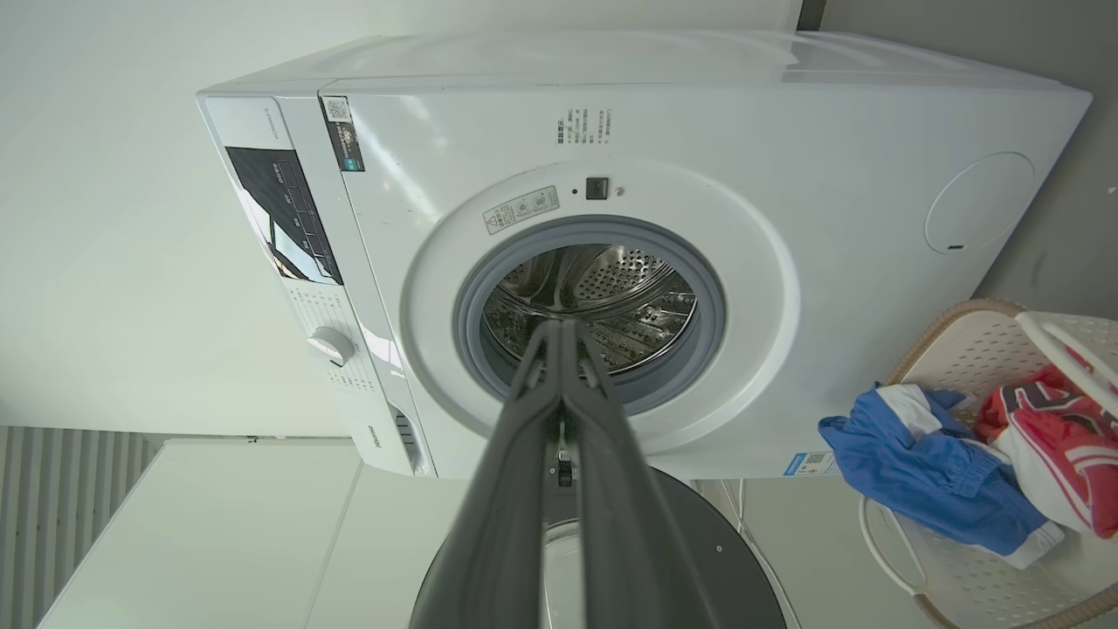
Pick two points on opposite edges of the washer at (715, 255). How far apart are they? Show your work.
Physical size ≈ 81.0 cm
Opposite edges: (268, 255), (996, 255)
Size in pixels = 996 - 268 = 728 px
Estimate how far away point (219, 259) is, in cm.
111.0
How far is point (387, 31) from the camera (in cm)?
80.4
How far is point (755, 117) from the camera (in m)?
0.37
